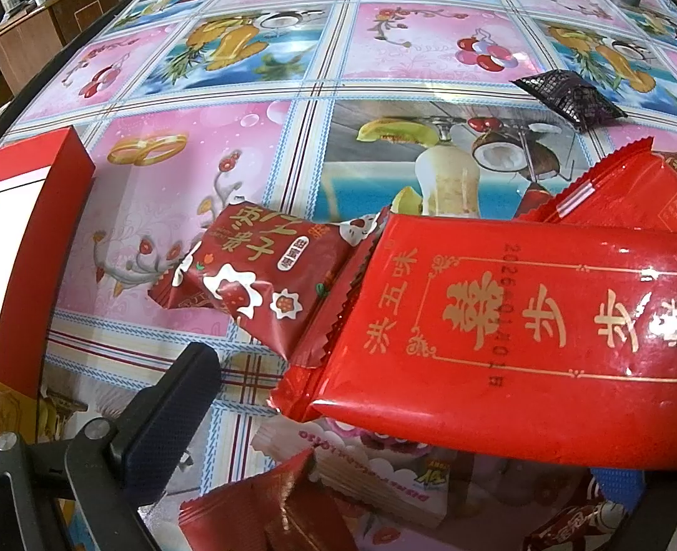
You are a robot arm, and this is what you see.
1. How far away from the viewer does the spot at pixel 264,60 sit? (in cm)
21.3
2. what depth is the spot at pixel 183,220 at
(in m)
0.152
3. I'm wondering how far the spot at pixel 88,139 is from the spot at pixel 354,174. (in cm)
17.6
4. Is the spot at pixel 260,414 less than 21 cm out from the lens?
Yes.
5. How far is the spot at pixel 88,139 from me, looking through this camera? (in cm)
19.6
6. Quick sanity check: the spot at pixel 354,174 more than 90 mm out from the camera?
Yes.
